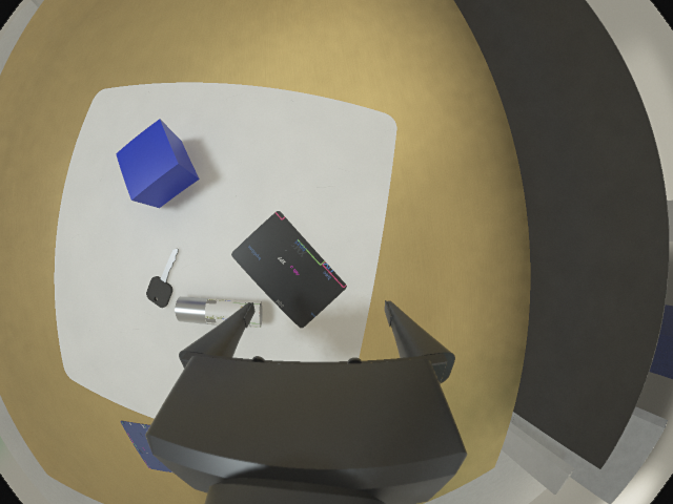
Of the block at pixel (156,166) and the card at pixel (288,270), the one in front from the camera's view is the block.
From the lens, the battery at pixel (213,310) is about 6.7 inches away.
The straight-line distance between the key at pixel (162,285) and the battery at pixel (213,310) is 2.3 inches.
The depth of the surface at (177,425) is 1.8 inches.
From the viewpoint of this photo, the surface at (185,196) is 7.2 inches away.
